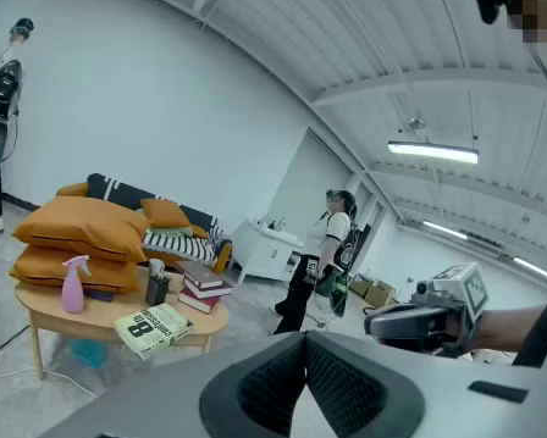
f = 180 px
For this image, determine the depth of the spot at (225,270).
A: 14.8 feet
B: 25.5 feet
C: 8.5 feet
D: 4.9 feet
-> C
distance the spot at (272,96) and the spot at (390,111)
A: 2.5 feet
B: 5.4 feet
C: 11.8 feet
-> B
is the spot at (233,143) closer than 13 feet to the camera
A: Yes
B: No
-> A
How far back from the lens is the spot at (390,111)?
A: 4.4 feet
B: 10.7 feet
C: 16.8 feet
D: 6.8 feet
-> D
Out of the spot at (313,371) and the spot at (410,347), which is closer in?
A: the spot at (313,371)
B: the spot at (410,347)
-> A
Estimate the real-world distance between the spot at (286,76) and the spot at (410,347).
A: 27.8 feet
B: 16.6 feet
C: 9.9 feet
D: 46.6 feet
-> C
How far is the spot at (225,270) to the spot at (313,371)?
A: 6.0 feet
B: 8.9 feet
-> B
